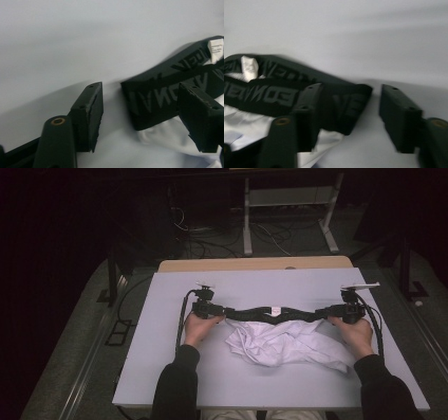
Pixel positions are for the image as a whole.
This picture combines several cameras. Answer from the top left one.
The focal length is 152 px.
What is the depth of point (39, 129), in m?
0.093
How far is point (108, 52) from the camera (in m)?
0.136
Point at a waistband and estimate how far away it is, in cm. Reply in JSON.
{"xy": [175, 80], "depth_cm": 13.9}
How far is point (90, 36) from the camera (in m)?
0.134
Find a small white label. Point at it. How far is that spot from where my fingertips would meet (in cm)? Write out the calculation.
Where the fingertips would meet: at (141, 92), depth ~ 11.2 cm
Small white label: at (216, 50), depth ~ 19.4 cm
Forward = object depth - fingertip depth = 19.4 - 11.2 = 8.2 cm
Right of the fingertips ~ 10.5 cm
Down from the fingertips ~ -5.0 cm
Straight-line distance = sqrt(forward**2 + right**2 + down**2) = sqrt(8.2**2 + 10.5**2 + (-5.0)**2) = 14.2 cm
